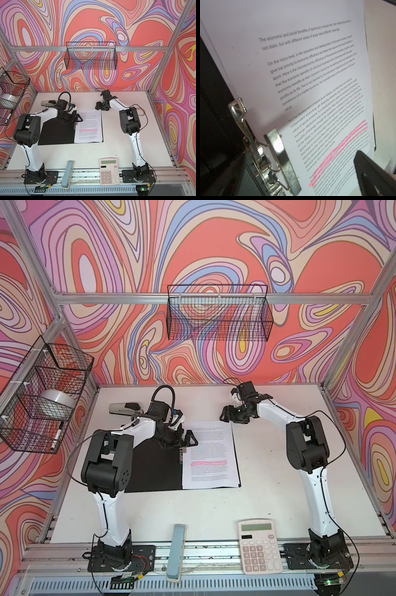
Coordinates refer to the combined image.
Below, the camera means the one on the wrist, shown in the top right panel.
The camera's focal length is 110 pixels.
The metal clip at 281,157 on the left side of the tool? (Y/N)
Y
